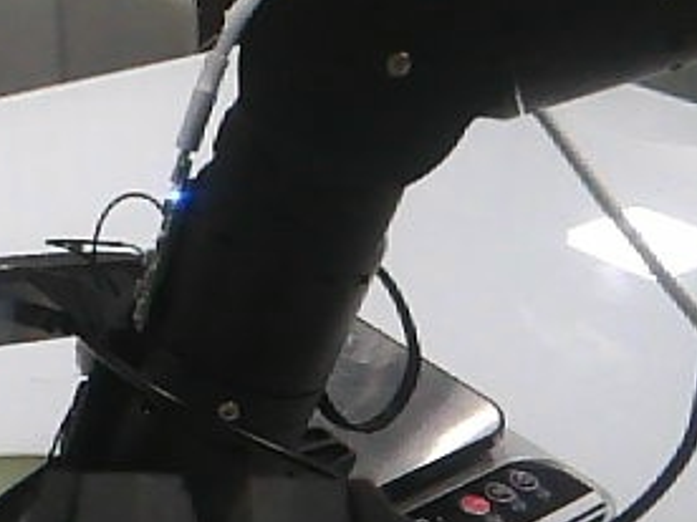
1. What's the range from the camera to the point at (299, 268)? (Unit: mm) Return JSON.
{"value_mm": 324}
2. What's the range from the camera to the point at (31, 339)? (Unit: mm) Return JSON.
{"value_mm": 362}
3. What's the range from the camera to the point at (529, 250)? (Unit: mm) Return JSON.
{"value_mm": 775}
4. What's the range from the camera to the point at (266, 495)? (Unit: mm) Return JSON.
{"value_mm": 111}
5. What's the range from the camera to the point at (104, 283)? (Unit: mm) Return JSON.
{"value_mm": 365}
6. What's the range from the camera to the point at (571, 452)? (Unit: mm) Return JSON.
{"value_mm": 589}
